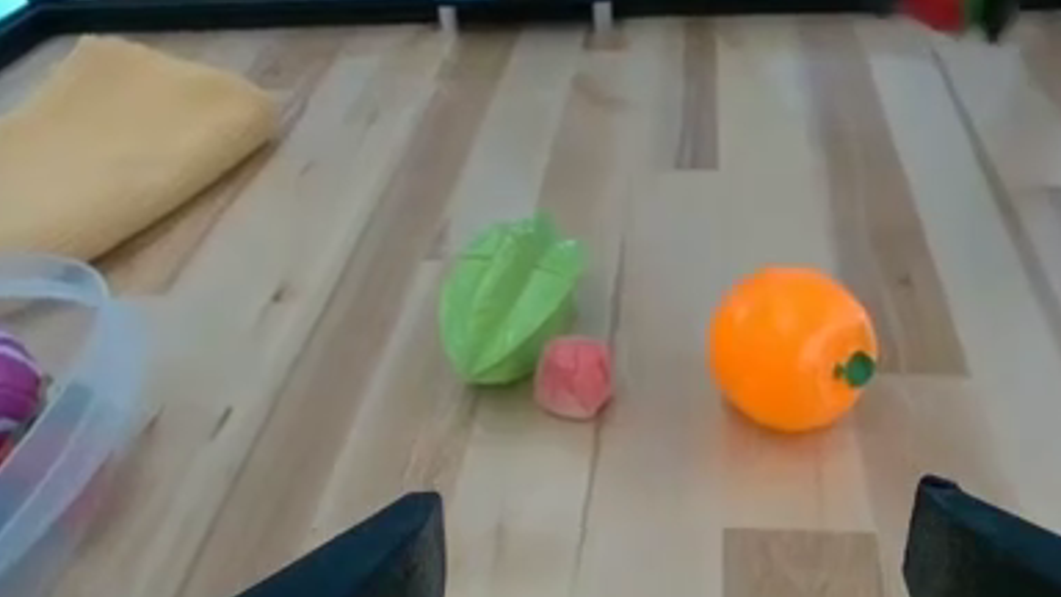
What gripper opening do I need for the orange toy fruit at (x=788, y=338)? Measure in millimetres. 55mm.
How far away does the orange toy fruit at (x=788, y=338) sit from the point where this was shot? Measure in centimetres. 28.8cm.
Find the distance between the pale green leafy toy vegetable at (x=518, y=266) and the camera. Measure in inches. 13.2in.
